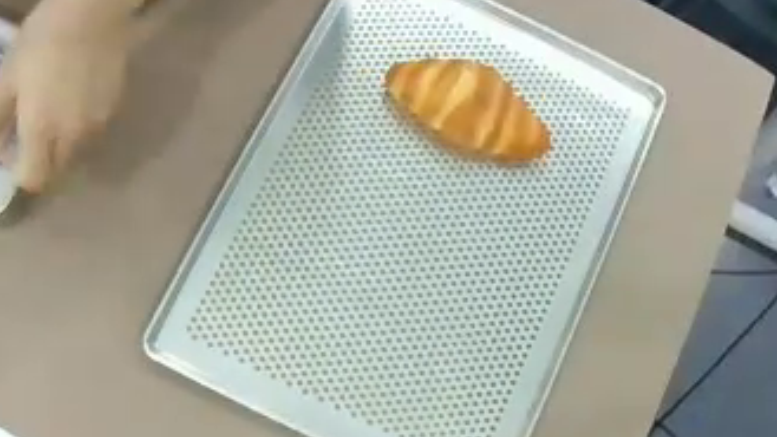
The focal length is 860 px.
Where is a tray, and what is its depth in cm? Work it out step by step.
Location: (360, 282)
Edges: (246, 144), (582, 307)
Size in the image = sqrt((582 - 246)**2 + (307 - 144)**2) = 373 px
True size ~ 30.8 cm
Distance = focal length * true size / size in the image = 860 * 30.8 / 373 = 71.0 cm
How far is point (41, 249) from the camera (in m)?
0.66
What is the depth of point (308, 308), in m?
0.68
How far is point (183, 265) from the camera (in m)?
0.67
